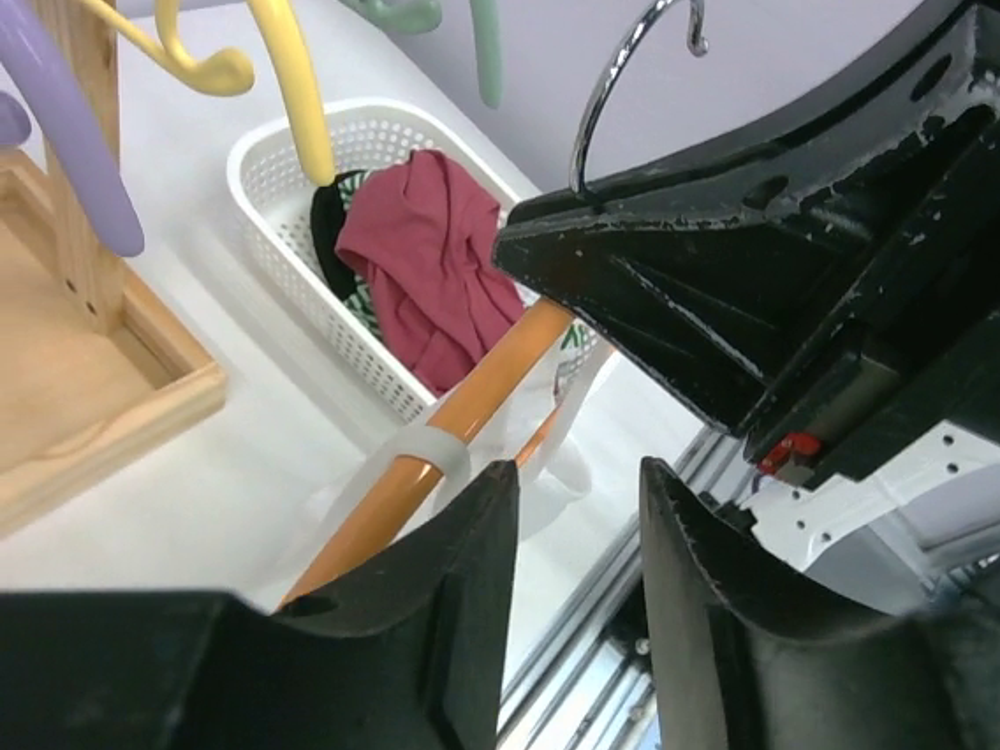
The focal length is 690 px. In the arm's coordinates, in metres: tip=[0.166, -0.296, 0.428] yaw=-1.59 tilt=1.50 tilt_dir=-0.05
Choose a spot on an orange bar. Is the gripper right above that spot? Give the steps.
Orange bar: at (479, 397)
Spot straight below the gripper: (301, 736)
Offset right in the image ~ -0.019 m, after correcting for the viewing angle (in raw pixels, the point is right of the landing spot)
Offset up in the image ~ 0.022 m
Image right, in the arm's axes = (cos(yaw), sin(yaw)) = (cos(-1.59), sin(-1.59)) = (-0.019, -1.000)
Image up, in the arm's axes = (-sin(yaw), cos(yaw)) = (1.000, -0.019)
Move = offset right * image right + offset up * image up = -0.019 * (-0.019, -1.000) + 0.022 * (1.000, -0.019) = (0.022, 0.019) m
Target = tip + move = (0.166, -0.296) + (0.022, 0.019) = (0.188, -0.277) m
Distance to move = sqrt(0.022**2 + 0.019**2) = 0.029 m
Lined up (within 0.02 m)? 0.029 >= 0.02, so no
